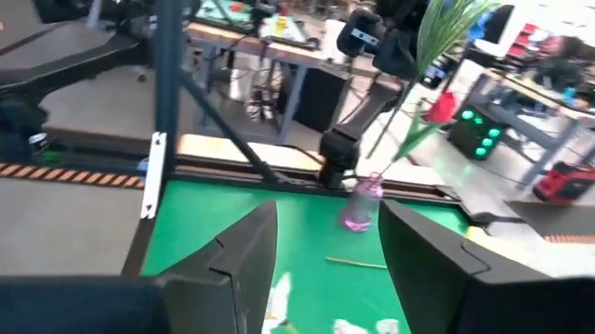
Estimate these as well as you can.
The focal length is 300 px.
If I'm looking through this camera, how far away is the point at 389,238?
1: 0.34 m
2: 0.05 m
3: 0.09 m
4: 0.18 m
3: 0.09 m
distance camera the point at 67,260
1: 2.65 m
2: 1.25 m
2: 1.25 m
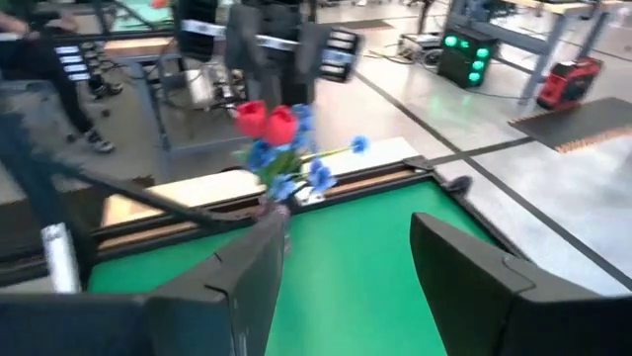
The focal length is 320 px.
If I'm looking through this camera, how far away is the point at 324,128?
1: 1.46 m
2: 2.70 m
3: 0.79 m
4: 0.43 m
2: 2.70 m
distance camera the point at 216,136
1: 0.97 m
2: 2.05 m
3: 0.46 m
2: 2.05 m
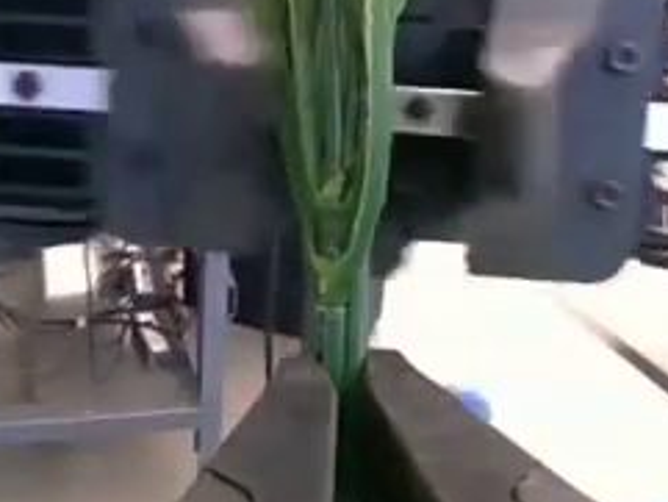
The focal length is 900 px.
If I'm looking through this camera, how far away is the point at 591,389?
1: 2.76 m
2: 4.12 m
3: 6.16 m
1: 2.76 m
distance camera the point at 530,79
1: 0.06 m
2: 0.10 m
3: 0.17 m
3: 0.17 m
